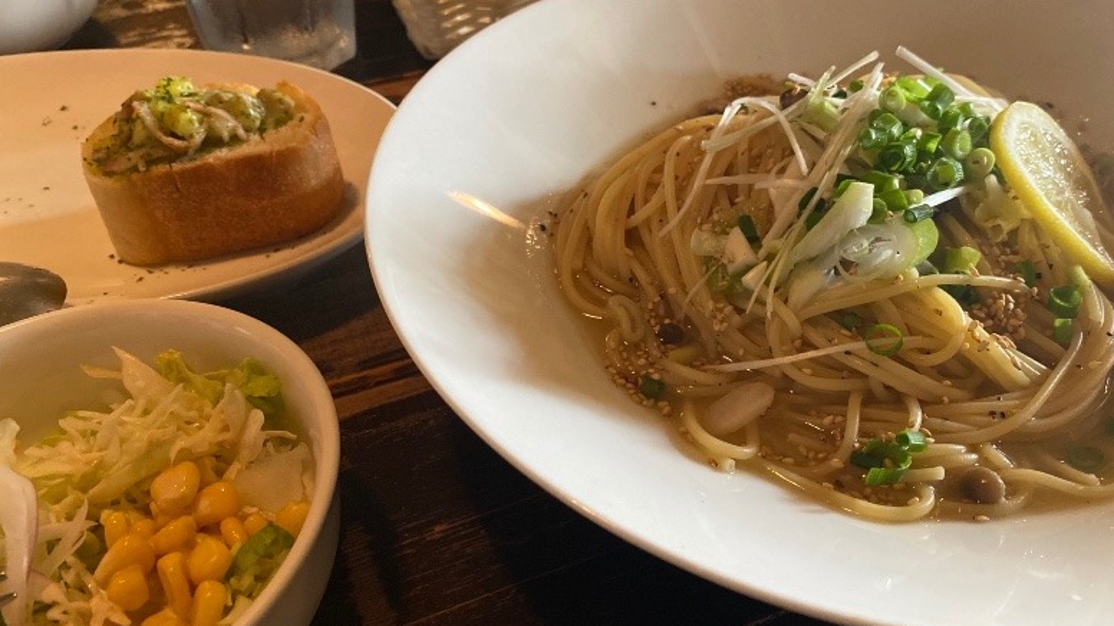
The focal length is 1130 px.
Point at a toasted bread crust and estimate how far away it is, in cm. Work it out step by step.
Position in the image: (224, 193)
Opposite edges: (104, 218), (339, 167)
Apparent span = sqrt((339 - 104)^2 + (218 - 167)^2) = 240 px
Actual span: about 6.8 cm
Depth = focal length * actual span / apparent span = 1130 * 6.8 / 240 = 32.0 cm
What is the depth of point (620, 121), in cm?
35.4
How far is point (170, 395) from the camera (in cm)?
25.5
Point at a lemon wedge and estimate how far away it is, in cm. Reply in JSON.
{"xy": [1060, 191], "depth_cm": 31.3}
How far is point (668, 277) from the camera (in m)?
0.33
